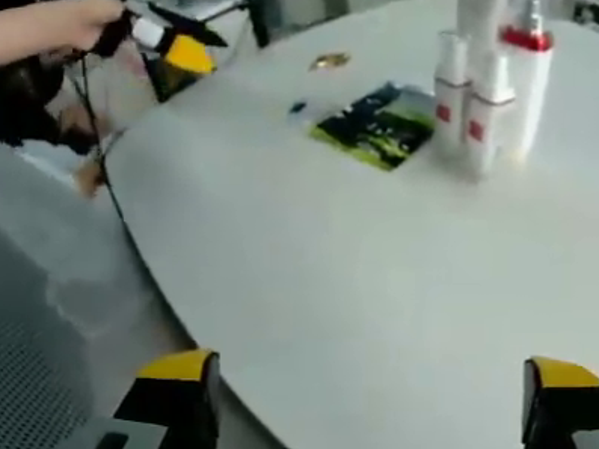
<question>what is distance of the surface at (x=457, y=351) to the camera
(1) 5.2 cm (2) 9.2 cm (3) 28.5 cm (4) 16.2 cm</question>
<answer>4</answer>
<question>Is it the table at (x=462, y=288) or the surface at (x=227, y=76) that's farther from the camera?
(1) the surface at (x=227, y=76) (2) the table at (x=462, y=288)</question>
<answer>1</answer>
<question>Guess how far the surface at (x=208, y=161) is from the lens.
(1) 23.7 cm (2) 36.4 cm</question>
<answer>2</answer>
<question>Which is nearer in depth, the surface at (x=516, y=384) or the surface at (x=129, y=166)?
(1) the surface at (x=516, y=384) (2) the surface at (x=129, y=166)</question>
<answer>1</answer>
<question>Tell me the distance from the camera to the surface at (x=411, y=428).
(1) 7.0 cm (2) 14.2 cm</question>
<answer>2</answer>
